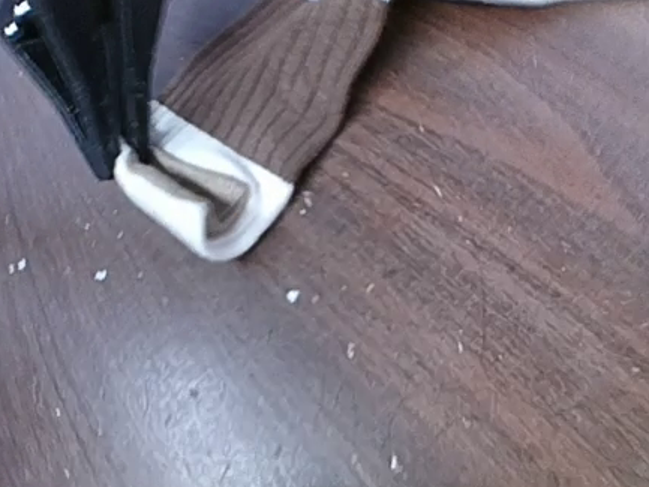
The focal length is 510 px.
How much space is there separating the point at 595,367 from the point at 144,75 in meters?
0.15

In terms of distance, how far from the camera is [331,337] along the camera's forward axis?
122 millimetres

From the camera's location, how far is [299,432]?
11.5 centimetres

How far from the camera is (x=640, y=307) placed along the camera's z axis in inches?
3.88

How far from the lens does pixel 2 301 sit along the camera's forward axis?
0.18 meters

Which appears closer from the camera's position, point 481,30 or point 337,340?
point 337,340

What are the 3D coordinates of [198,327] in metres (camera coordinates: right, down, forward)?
(-0.035, 0.023, 0.137)

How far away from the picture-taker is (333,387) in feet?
0.38

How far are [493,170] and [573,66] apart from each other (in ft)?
0.14

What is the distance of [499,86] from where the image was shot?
0.439ft

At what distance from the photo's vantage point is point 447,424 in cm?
10.4

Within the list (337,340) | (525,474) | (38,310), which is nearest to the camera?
(525,474)

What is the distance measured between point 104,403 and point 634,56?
7.41 inches

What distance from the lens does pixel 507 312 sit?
0.359ft

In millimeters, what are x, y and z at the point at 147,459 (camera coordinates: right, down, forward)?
(-48, 59, 126)

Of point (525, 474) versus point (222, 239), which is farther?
point (222, 239)

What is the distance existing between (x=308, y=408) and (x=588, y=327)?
0.222 ft

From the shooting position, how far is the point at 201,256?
146mm

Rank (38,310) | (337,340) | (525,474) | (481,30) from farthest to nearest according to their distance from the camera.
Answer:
1. (38,310)
2. (481,30)
3. (337,340)
4. (525,474)

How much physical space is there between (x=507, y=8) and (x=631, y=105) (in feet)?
0.17

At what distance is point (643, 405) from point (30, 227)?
217 mm

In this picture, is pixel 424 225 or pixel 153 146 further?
pixel 153 146

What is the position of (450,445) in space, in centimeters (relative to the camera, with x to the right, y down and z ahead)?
(2.8, 4.3, 10.2)
